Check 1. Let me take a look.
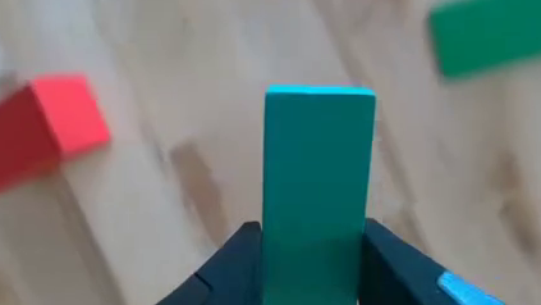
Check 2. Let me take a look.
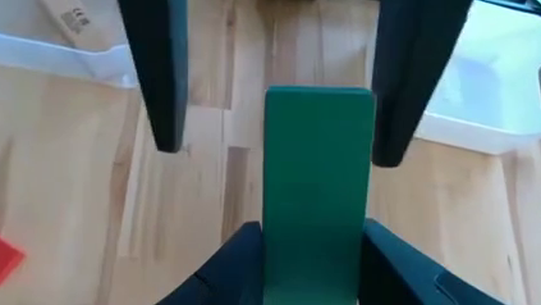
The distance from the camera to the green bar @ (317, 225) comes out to 0.096m.
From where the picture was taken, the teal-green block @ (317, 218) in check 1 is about 0.096m away.
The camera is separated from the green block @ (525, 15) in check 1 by 0.158m.
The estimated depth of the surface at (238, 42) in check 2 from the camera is 0.457m.
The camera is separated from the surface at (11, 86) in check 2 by 0.384m.
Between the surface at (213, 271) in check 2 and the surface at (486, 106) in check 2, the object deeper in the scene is the surface at (486, 106) in check 2.
